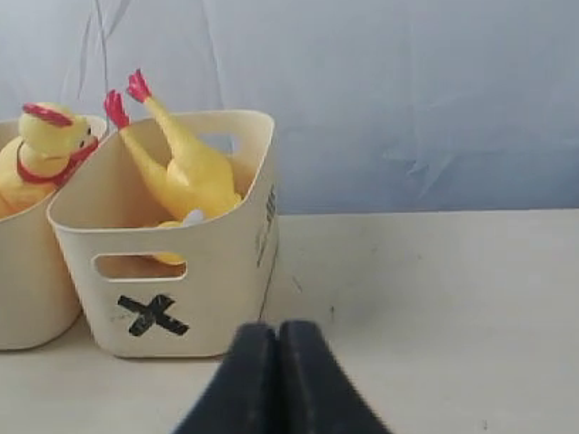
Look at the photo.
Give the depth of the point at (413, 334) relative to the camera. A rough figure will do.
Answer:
62 centimeters
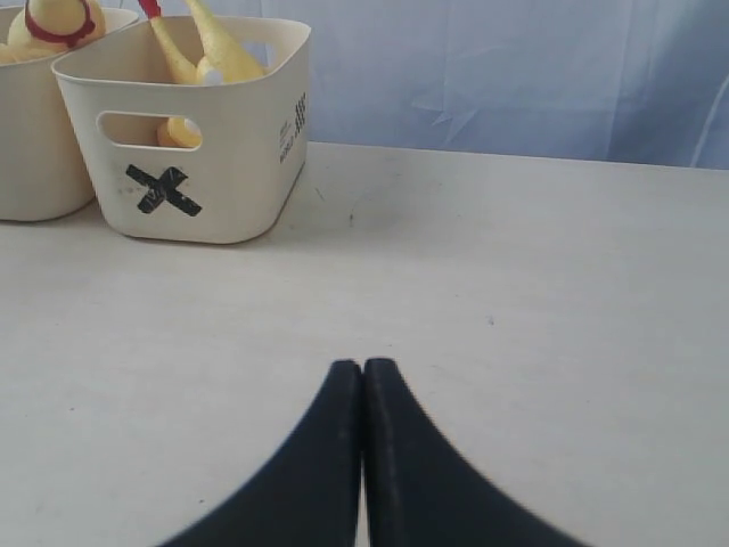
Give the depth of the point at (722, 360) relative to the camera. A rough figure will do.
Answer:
38 centimeters
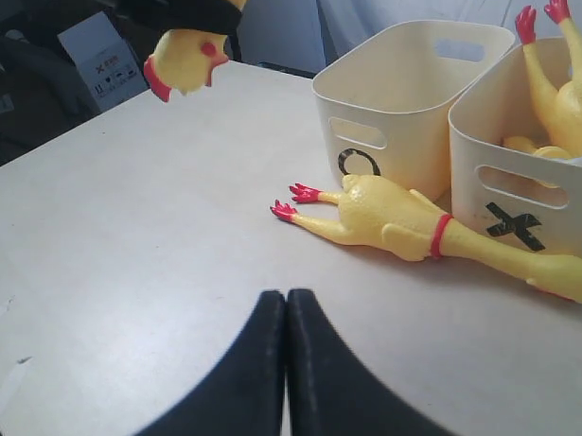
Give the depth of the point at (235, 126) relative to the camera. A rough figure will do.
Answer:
82 centimeters
